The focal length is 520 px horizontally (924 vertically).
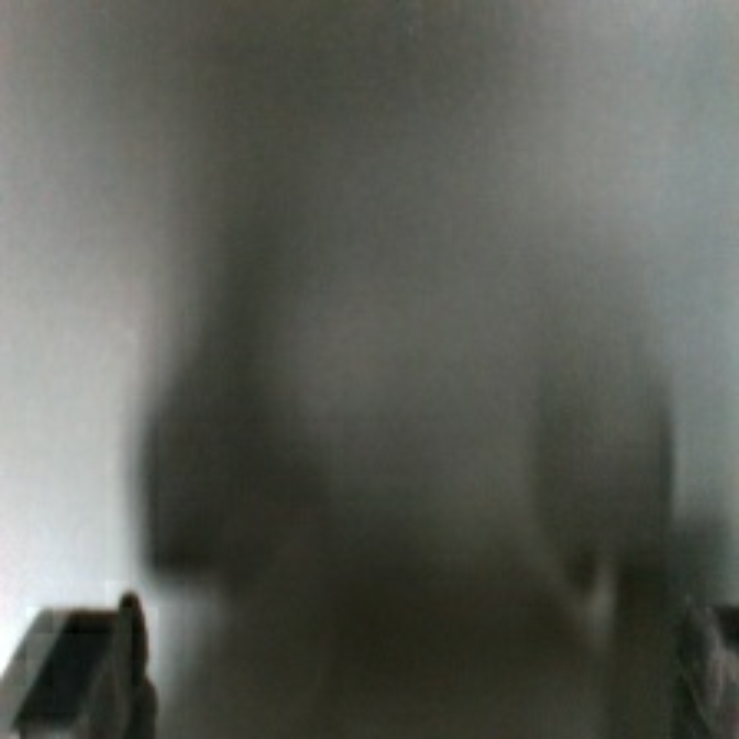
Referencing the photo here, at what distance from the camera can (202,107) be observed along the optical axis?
7.7 cm

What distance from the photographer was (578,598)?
0.093 m

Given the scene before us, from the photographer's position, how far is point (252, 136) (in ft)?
0.256

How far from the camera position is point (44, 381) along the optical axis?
0.273 feet

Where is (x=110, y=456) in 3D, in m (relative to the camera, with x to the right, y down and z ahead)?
(-0.043, 0.009, 0.086)

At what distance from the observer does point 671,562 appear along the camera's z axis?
0.305 feet

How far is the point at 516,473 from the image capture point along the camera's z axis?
89 millimetres

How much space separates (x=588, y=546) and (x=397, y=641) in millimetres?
35

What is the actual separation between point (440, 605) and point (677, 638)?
4.4 centimetres

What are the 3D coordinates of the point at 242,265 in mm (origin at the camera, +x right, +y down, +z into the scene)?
(-21, -9, 81)

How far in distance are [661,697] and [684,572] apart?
0.049ft

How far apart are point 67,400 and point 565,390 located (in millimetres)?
81

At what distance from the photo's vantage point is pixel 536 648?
3.73 inches

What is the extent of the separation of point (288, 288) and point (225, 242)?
0.034ft

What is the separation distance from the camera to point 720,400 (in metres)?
0.088

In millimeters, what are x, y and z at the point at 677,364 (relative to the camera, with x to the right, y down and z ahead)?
(50, 0, 87)

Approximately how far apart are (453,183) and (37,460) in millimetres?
72

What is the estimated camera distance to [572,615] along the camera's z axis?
0.094 metres
